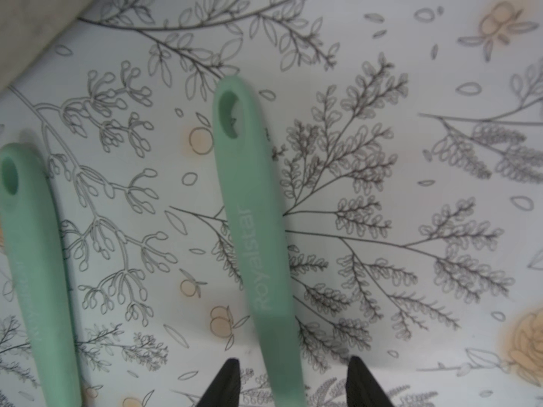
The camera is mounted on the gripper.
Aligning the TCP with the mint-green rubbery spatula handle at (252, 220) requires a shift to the left.
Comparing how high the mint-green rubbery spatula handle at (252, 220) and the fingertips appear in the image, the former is higher.
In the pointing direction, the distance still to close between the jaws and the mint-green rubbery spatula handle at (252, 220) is 15 millimeters.
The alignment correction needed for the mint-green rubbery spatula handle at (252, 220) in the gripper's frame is 12 millimeters to the left and 51 millimeters up.
